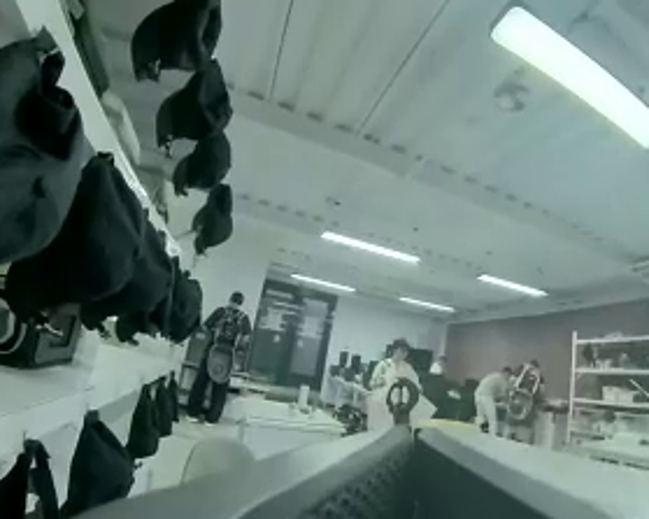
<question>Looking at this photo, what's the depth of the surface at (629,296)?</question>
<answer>343.1 cm</answer>
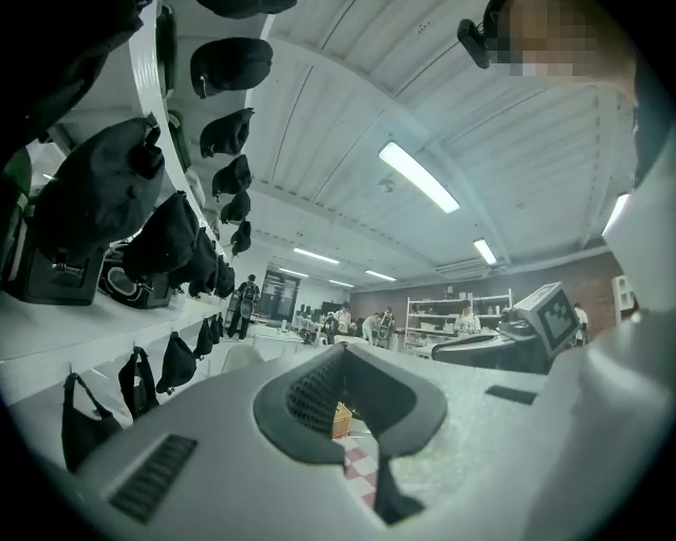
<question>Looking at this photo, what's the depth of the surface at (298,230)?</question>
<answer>335.9 cm</answer>
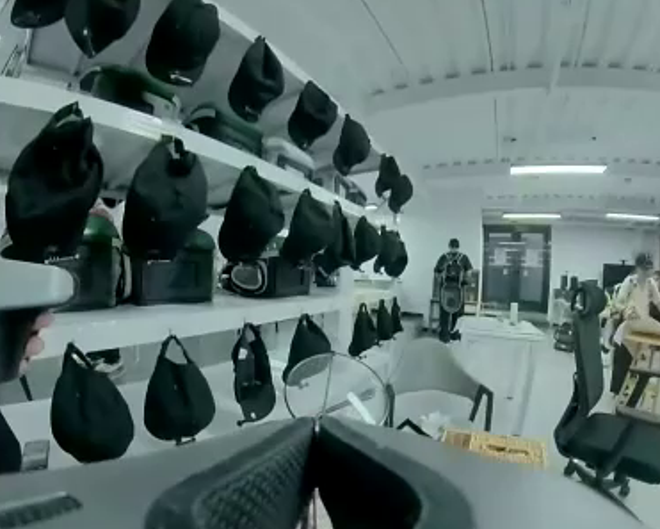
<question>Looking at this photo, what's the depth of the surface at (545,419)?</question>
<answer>163.9 cm</answer>
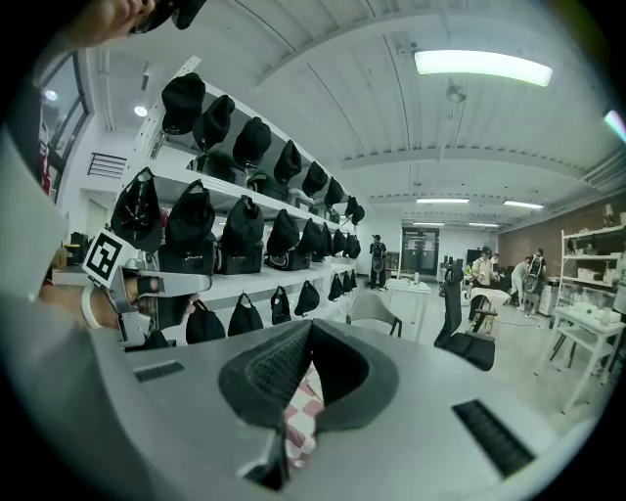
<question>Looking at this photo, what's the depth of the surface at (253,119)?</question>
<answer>48.5 cm</answer>
